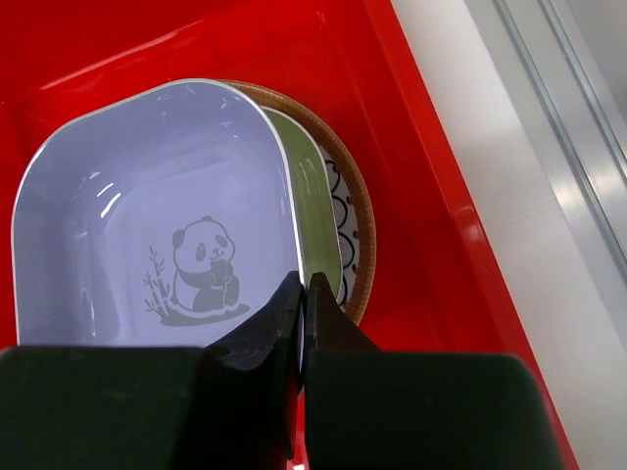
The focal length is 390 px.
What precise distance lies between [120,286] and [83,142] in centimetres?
7.4

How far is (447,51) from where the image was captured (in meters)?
0.270

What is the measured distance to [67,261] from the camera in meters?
0.196

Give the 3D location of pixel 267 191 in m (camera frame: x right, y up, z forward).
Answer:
(-0.027, 0.020, 0.189)

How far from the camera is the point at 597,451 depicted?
0.245 m

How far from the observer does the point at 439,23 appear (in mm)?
272

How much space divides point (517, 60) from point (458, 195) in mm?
163

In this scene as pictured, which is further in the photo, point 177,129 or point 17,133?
point 17,133

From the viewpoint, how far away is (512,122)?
266 mm

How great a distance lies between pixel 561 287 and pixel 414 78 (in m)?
0.172

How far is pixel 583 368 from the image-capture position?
24.9cm

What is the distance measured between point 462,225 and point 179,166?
14.6 centimetres

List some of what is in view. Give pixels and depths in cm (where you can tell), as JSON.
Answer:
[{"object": "lilac dish", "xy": [148, 196], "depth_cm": 20.1}, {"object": "green dish", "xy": [318, 216]}, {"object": "red bin", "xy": [421, 196], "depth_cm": 22.7}]

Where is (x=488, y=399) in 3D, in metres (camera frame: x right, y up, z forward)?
(0.013, -0.013, 0.031)

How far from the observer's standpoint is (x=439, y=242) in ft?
0.730

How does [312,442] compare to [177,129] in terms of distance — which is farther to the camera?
[177,129]

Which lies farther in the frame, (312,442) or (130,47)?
(130,47)

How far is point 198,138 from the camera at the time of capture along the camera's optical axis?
0.636 ft
